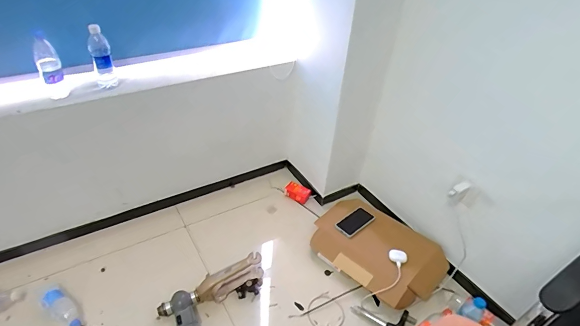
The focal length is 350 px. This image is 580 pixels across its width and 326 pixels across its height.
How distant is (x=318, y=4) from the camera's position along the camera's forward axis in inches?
56.88

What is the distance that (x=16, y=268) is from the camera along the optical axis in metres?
1.148

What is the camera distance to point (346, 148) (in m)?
1.436

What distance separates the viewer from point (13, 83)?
0.936 meters

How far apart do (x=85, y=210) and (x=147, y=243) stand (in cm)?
26.3

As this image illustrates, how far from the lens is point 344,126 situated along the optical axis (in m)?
1.365

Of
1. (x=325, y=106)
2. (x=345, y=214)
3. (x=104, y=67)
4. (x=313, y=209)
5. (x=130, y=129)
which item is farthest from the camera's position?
(x=325, y=106)

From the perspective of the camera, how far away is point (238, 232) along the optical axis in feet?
4.775

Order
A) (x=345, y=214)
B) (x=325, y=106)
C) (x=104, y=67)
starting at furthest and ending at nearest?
(x=325, y=106) > (x=345, y=214) > (x=104, y=67)

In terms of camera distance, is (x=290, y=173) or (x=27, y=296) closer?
(x=27, y=296)

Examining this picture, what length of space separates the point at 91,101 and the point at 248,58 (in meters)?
0.623

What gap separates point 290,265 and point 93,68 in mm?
981

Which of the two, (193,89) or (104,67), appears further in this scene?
(193,89)

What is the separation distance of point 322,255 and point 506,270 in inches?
22.55

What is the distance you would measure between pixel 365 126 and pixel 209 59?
2.189 feet

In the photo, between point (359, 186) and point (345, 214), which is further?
point (359, 186)

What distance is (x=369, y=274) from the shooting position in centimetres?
120.5

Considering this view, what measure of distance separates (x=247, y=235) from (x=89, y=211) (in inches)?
24.57

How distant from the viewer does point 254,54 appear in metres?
1.440

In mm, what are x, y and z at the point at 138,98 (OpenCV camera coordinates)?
(-510, -218, 1142)

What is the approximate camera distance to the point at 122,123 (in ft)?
3.889

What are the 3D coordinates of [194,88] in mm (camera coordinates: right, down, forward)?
(-348, -269, 1246)

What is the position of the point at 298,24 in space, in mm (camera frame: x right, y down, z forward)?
(35, -572, 1451)
